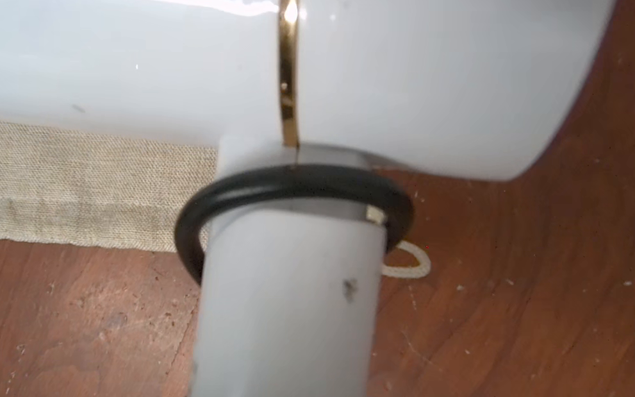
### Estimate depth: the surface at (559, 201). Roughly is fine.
roughly 17 centimetres

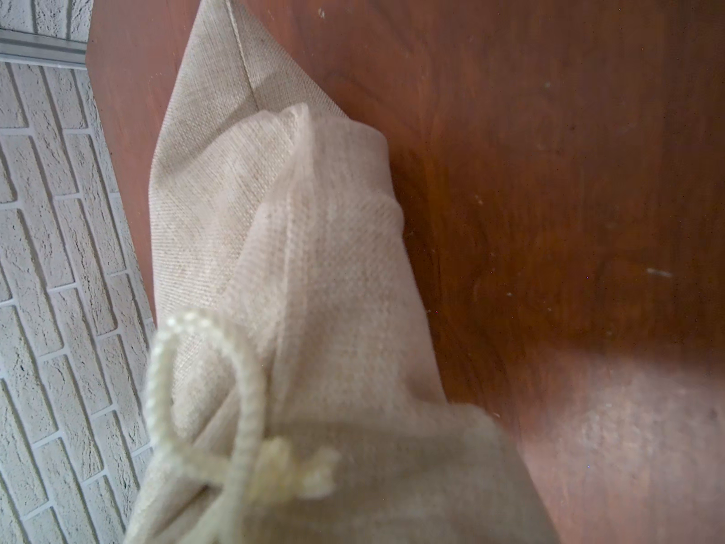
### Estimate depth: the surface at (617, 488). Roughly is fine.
roughly 11 centimetres

